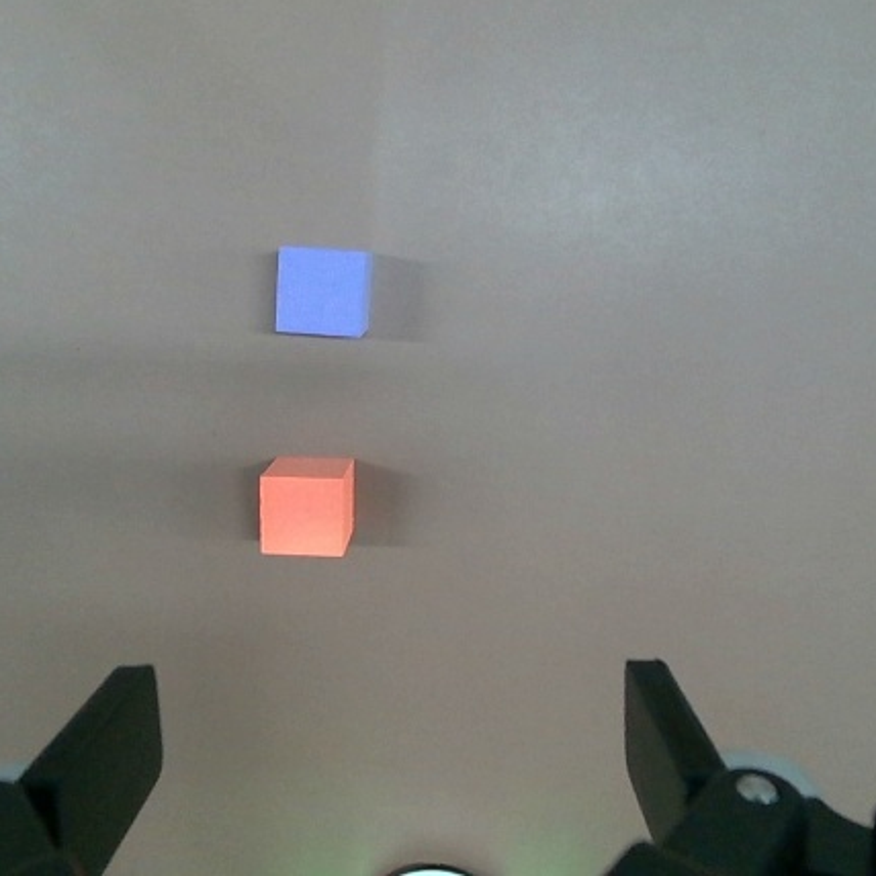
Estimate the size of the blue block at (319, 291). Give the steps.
Physical span ≈ 6.4 cm
Endpoints: (276, 289), (368, 294)
Apparent span = √((368 − 276)² + (294 − 289)²) = 92 px
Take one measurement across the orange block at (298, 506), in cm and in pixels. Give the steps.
Physical span ≈ 6.7 cm
Endpoints: (260, 506), (353, 506)
Apparent span = 353 − 260 = 93 px
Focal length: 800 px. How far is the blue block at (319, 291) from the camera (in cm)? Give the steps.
Depth = focal length × physical span / apparent span = 800 × 6.4 / 92 = 55.7 cm
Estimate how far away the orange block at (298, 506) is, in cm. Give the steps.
Depth = focal length × physical span / apparent span = 800 × 6.7 / 93 = 57.6 cm
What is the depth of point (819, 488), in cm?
63.3
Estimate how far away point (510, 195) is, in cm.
59.8
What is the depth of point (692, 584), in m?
0.65
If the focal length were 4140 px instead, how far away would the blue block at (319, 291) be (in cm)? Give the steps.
Depth = focal length × physical span / apparent span = 4140 × 6.4 / 92 = 288.0 cm
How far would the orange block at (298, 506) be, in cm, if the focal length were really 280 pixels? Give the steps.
Depth = focal length × physical span / apparent span = 280 × 6.7 / 93 = 20.2 cm
